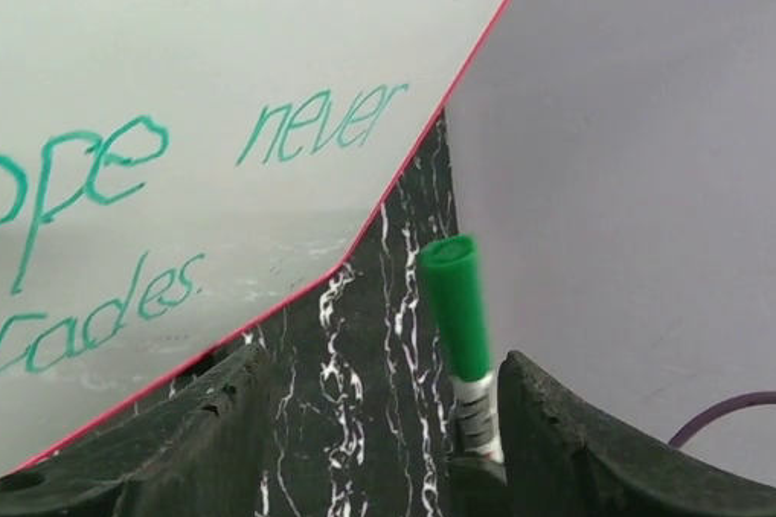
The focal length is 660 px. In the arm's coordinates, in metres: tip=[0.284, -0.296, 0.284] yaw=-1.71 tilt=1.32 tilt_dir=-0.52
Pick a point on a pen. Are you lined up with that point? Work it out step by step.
Pen: at (450, 256)
Spot straight below the gripper: (2, 395)
Offset right in the picture: about 0.001 m
Offset up in the picture: about 0.022 m
Picture right, in the arm's axes = (cos(yaw), sin(yaw)) = (cos(-1.71), sin(-1.71)) = (-0.139, -0.990)
Picture up, in the arm's axes = (-sin(yaw), cos(yaw)) = (0.990, -0.139)
Move = offset right * picture right + offset up * picture up = 0.001 * (-0.139, -0.990) + 0.022 * (0.990, -0.139) = (0.022, -0.004) m
Goal = tip + move = (0.284, -0.296) + (0.022, -0.004) = (0.306, -0.300) m
Length of the move = sqrt(0.022^2 + (-0.004)^2) = 0.022 m
Lined up (within 0.02 m)? 0.022 >= 0.02, so no
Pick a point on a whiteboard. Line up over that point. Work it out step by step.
Whiteboard: at (96, 104)
Spot straight below the gripper: (2, 395)
Offset right in the picture: about -0.033 m, ignoring height (the point only appears right of the landing spot because of the viewpoint)
Offset up in the picture: about 0.073 m
Picture right, in the arm's axes = (cos(yaw), sin(yaw)) = (cos(-1.71), sin(-1.71)) = (-0.139, -0.990)
Picture up, in the arm's axes = (-sin(yaw), cos(yaw)) = (0.990, -0.139)
Move = offset right * picture right + offset up * picture up = -0.033 * (-0.139, -0.990) + 0.073 * (0.990, -0.139) = (0.077, 0.023) m
Goal = tip + move = (0.284, -0.296) + (0.077, 0.023) = (0.361, -0.273) m
Length of the move = sqrt(0.077^2 + 0.023^2) = 0.080 m
Lined up to begin with (within 0.02 m)? 0.080 >= 0.02, so no
